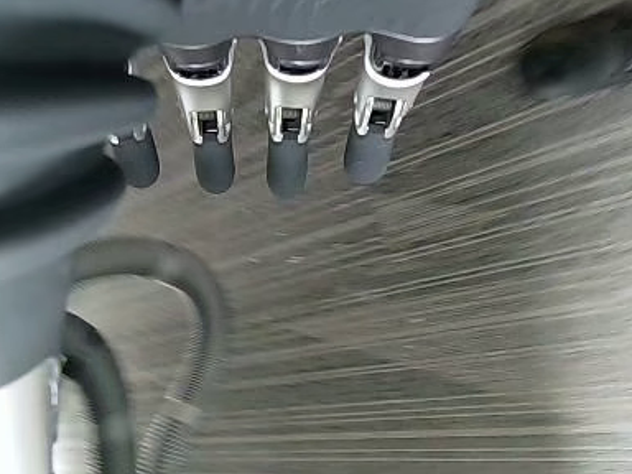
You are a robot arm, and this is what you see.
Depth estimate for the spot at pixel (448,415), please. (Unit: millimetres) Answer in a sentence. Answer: The spot at pixel (448,415) is at a depth of 744 millimetres.
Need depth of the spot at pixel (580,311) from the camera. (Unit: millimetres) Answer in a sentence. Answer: The depth of the spot at pixel (580,311) is 628 millimetres.
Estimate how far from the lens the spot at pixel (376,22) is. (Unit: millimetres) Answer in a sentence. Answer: Looking through the camera, the spot at pixel (376,22) is about 97 millimetres away.
